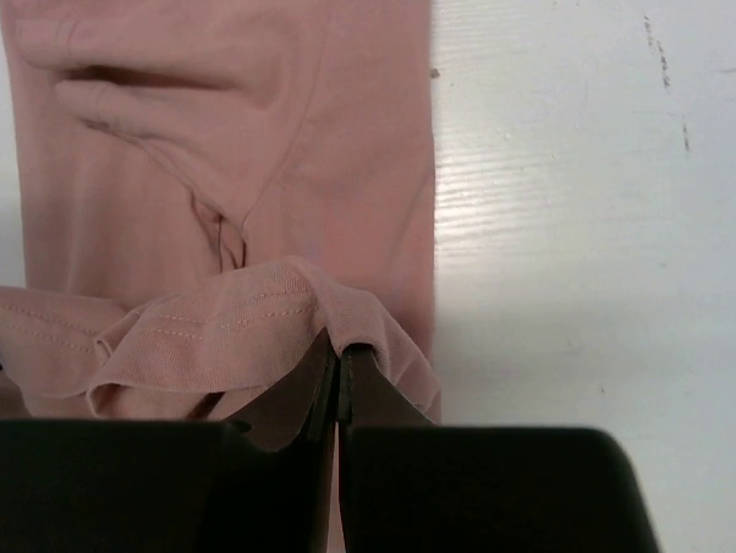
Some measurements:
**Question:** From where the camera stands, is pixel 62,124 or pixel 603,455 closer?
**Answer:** That would be pixel 603,455.

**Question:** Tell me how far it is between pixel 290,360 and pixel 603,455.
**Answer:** Approximately 116 mm.

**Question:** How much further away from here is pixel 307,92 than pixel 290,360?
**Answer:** My estimate is 93 mm.

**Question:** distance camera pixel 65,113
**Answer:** Close to 257 mm.

